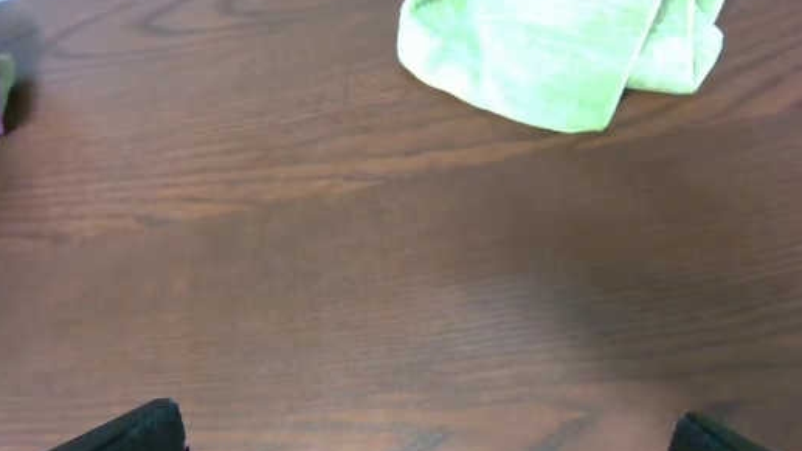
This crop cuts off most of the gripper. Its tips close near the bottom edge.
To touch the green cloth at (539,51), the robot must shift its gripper 8 cm to the right, 6 cm up and 32 cm forward.
